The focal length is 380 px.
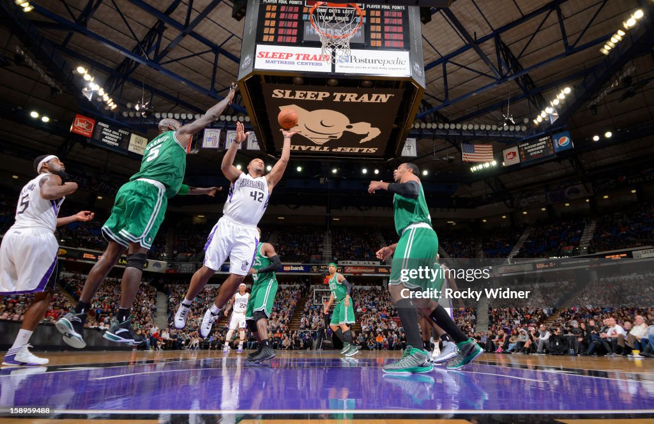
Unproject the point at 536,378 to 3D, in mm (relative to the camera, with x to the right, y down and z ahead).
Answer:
(1795, 1433, 3291)

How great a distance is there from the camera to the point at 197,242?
2864cm

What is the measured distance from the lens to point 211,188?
454 centimetres

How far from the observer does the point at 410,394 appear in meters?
2.22

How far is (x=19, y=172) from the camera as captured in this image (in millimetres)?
22781

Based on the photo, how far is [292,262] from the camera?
2703 cm

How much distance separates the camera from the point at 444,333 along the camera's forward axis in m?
4.88

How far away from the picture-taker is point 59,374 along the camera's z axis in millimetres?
3199

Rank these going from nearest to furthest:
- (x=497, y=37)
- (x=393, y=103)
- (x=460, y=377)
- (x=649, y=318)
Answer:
(x=460, y=377) → (x=393, y=103) → (x=649, y=318) → (x=497, y=37)

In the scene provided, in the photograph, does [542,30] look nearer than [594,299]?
Yes

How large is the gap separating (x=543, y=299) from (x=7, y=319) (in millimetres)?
23494

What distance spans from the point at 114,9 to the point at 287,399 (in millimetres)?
14473

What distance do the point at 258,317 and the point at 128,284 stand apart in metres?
2.05

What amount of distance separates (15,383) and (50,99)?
62.4ft

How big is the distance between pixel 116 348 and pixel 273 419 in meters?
13.2

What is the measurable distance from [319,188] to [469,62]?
1268 cm

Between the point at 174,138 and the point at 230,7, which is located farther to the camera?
the point at 230,7

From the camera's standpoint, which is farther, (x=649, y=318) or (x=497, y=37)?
(x=497, y=37)

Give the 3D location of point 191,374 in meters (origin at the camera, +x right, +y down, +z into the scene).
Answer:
(-1.22, 1.47, 3.46)

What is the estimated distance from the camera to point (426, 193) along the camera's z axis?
26078mm

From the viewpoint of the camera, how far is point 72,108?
1802 centimetres

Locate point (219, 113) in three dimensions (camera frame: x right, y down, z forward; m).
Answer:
(-1.07, -0.98, 3.80)

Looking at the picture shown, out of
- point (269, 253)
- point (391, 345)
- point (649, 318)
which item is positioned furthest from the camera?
point (391, 345)
